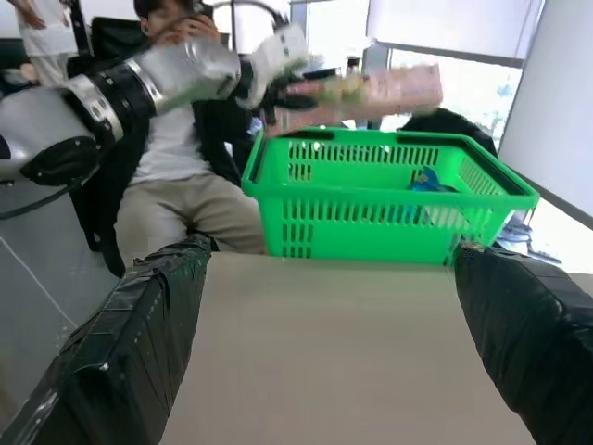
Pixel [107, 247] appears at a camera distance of 1.03 metres.
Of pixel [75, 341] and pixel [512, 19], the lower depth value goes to pixel [75, 341].
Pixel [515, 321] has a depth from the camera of 0.07 metres.
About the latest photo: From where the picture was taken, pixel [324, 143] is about 0.73 metres away.
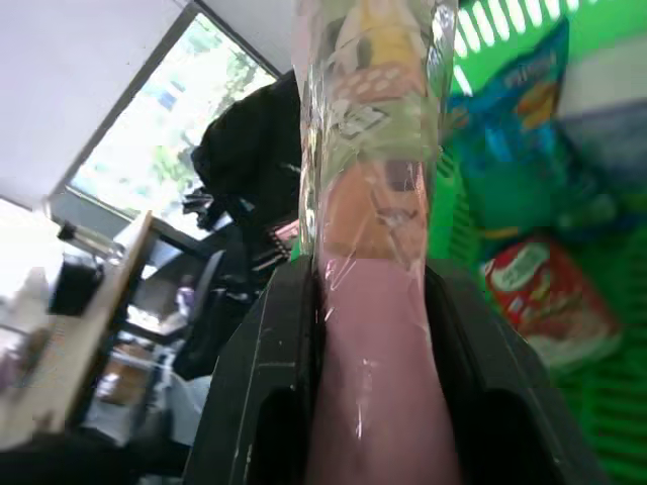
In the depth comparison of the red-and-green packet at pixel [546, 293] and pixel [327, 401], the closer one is pixel [327, 401].
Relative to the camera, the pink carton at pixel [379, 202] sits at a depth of 0.08 metres.
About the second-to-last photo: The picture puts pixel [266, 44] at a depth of 0.41 metres.
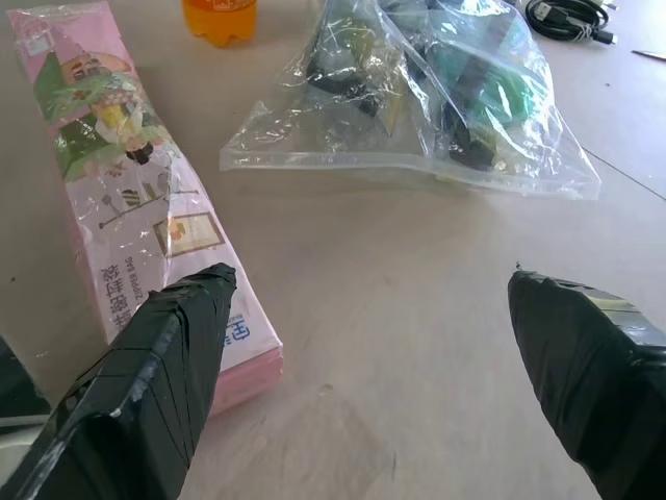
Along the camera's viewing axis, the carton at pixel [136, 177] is 0.19 metres out.
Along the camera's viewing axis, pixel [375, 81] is 0.24 metres out.
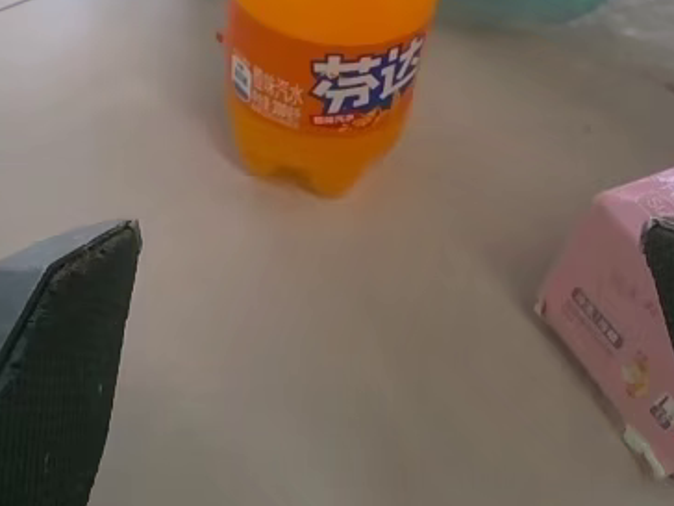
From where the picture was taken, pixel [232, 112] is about 0.22 metres away.
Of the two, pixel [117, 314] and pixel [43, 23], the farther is pixel [43, 23].
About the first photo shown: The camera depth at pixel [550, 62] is 0.93 metres.
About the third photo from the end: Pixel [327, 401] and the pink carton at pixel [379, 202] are 0.04 metres apart.
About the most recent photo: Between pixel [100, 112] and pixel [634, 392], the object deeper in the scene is pixel [100, 112].
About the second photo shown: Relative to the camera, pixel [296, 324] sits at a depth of 0.07 metres.
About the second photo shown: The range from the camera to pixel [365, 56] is 0.09 metres.
